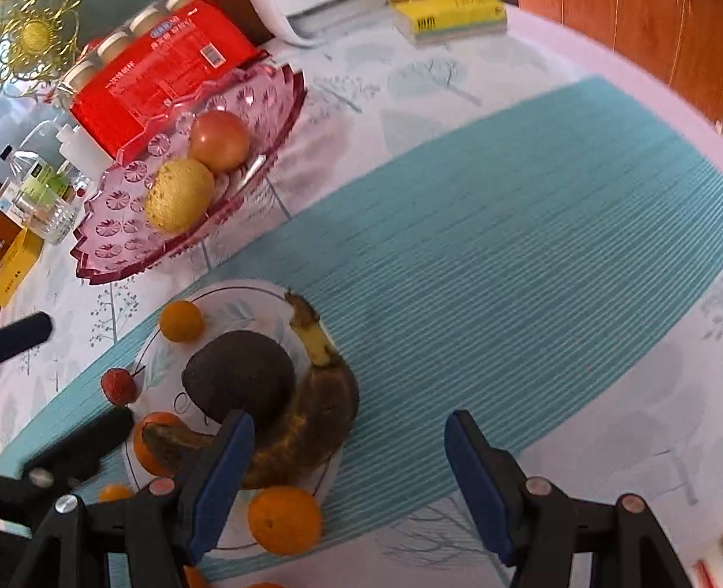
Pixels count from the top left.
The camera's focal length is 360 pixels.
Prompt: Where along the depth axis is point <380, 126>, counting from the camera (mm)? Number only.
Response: 304

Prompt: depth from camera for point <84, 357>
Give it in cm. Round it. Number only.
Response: 29

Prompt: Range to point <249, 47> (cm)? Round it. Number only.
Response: 45

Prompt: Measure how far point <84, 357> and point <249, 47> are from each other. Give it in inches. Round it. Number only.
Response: 20

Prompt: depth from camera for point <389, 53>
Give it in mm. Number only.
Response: 377

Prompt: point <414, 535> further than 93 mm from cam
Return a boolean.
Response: True

